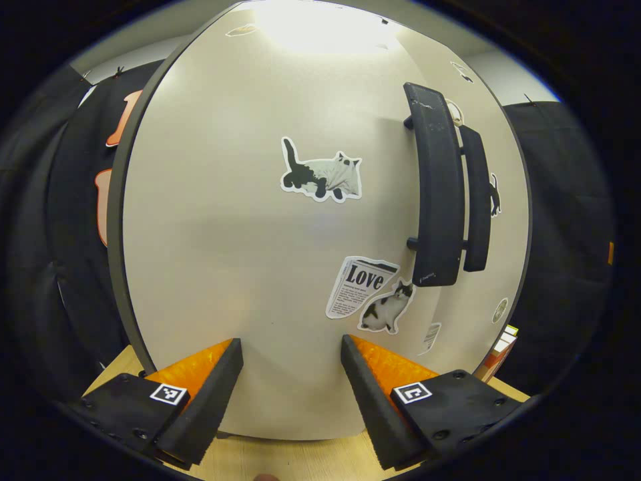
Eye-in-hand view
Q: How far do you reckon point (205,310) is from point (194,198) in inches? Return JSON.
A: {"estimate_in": 3.3}
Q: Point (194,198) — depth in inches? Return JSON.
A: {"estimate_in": 4.4}
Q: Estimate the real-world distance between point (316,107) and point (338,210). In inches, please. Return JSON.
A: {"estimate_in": 3.2}
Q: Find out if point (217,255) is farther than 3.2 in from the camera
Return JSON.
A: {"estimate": true}
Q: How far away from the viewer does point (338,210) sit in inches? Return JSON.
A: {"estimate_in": 5.1}
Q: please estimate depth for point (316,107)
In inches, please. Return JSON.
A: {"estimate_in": 4.6}
